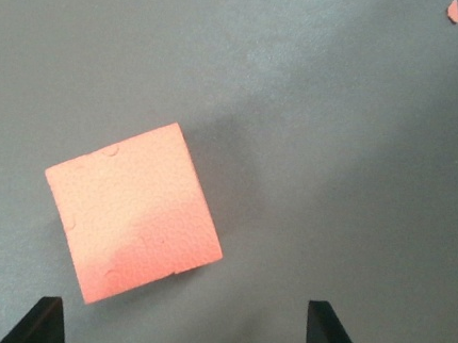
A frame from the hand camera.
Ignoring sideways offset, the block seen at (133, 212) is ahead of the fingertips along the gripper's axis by 0.7 cm.
